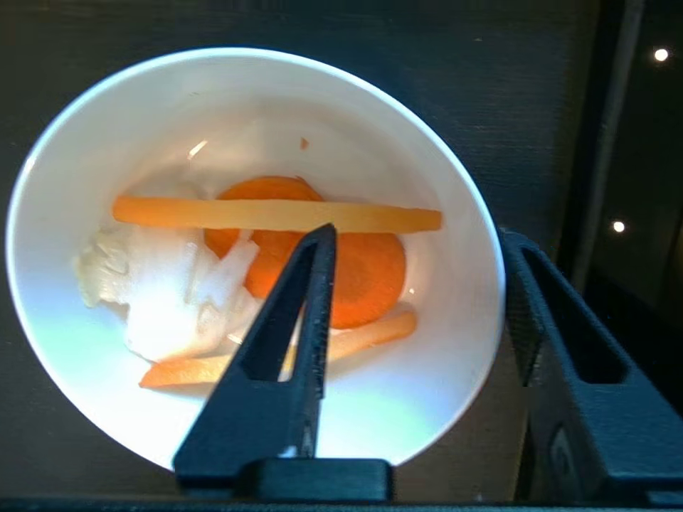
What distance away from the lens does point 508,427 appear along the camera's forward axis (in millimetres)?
169

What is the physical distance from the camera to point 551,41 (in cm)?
12.6

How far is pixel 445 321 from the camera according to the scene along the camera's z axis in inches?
4.64

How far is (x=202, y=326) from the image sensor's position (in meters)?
0.14

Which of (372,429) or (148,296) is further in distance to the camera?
(148,296)

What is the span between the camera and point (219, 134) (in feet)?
0.41

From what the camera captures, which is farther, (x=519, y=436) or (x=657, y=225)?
(x=519, y=436)

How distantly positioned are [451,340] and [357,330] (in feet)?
0.13

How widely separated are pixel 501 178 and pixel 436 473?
12.0 centimetres

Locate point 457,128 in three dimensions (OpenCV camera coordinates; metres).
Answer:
(0.036, -0.039, 0.137)

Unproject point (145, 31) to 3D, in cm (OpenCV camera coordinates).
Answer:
(-5.6, -6.4, 13.6)

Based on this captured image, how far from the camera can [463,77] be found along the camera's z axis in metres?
0.13

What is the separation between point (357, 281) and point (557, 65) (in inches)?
3.49

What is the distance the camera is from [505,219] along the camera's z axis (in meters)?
0.14

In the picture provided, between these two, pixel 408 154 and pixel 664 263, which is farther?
pixel 664 263

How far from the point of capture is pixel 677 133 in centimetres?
13.0

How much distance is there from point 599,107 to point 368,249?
83 millimetres
